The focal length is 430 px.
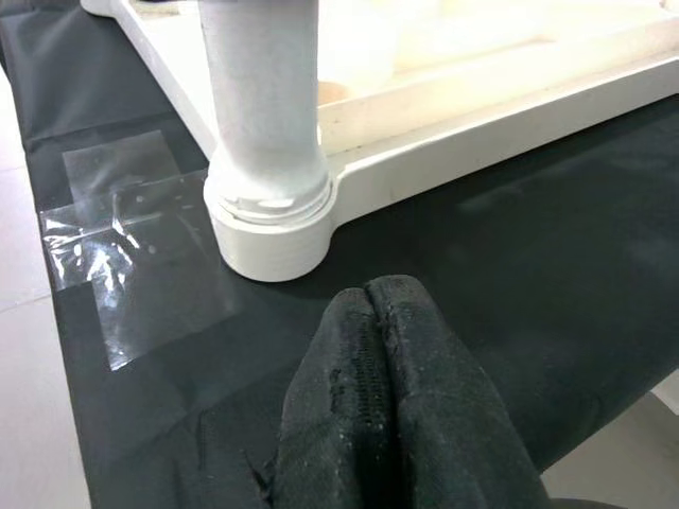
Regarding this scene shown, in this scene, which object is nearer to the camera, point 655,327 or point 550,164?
point 655,327

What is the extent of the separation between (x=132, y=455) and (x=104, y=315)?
0.061 meters

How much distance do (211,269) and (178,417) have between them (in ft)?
0.221

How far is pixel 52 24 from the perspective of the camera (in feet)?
1.124

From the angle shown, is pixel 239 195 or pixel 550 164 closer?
pixel 239 195

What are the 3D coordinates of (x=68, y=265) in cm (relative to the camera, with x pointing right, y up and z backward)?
(-12.8, -0.3, -19.6)

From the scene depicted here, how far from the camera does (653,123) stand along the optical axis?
312 mm

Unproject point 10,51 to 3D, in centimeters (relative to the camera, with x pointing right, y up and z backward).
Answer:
(-24.8, 15.4, -31.4)

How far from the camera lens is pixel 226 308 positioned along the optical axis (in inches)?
7.29

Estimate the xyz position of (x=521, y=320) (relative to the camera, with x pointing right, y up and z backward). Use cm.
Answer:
(7.9, -2.8, -19.4)

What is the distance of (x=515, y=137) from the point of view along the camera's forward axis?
9.81 inches

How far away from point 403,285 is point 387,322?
0.47 inches

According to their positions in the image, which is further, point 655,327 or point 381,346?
point 655,327

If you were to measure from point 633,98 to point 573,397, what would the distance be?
238 millimetres

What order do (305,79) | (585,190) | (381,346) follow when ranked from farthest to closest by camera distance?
(585,190), (305,79), (381,346)

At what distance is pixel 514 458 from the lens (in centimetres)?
5.6

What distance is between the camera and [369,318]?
0.254 ft

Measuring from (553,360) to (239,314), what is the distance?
135 millimetres

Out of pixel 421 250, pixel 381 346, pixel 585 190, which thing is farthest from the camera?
pixel 585 190

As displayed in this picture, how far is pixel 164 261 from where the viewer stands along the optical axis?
199 millimetres

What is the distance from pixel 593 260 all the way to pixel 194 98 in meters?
0.225

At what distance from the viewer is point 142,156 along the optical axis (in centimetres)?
24.7

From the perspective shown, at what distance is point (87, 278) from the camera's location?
7.52 inches
